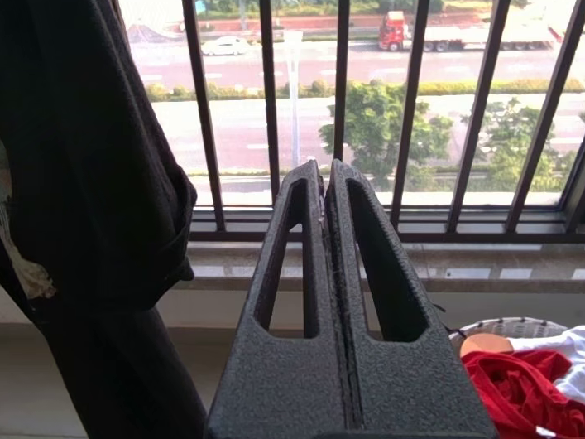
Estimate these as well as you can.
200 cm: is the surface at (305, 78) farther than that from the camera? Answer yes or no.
no
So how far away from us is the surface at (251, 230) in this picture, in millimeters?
roughly 1244 mm
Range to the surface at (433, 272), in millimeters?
roughly 1222 mm
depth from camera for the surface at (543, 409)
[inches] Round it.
roughly 32 in
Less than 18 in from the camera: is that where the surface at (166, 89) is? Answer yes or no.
no
